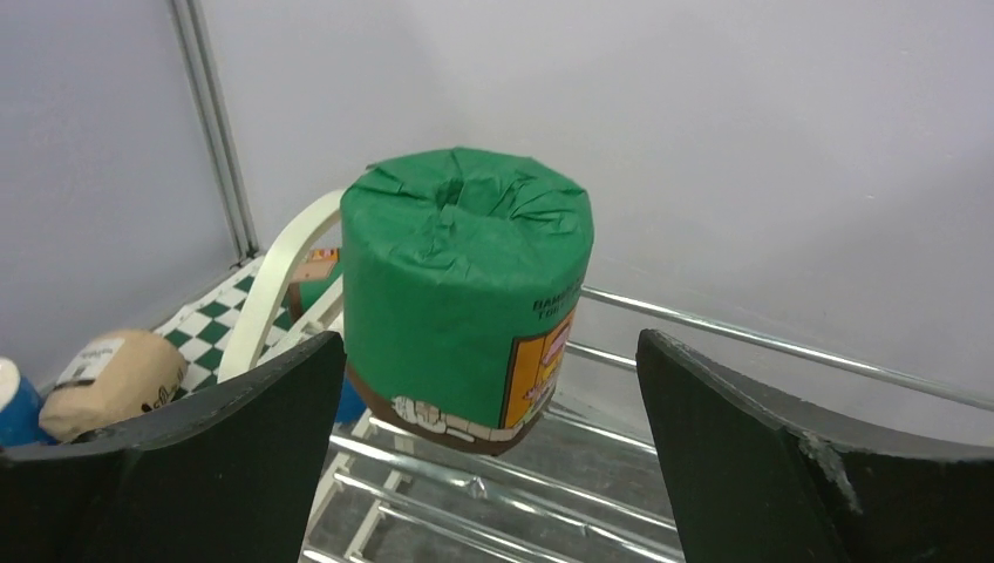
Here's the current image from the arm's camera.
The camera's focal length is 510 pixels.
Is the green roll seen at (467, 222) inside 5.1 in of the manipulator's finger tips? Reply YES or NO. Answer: YES.
